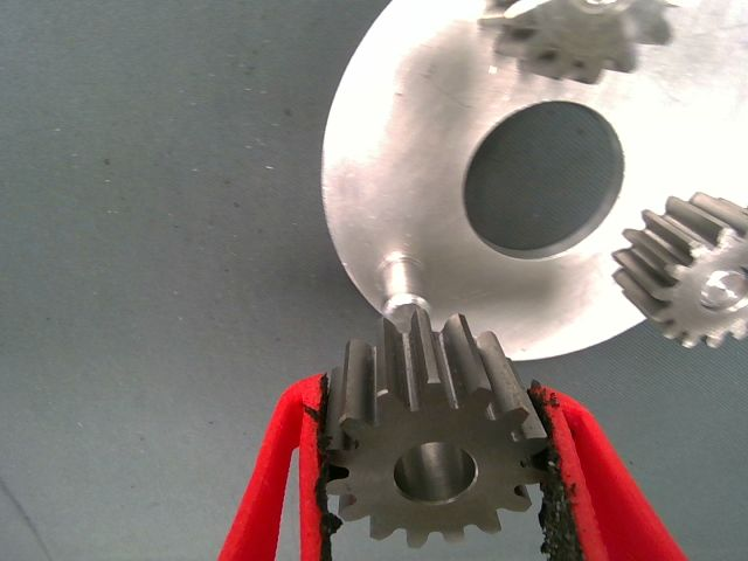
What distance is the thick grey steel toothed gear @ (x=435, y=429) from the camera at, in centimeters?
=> 7.9 centimeters
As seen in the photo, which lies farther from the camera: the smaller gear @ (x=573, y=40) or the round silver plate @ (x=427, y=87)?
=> the round silver plate
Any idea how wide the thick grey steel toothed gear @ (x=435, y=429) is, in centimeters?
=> 3.8 centimeters
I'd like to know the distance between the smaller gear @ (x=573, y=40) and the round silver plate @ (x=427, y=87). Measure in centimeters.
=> 4.0 centimeters
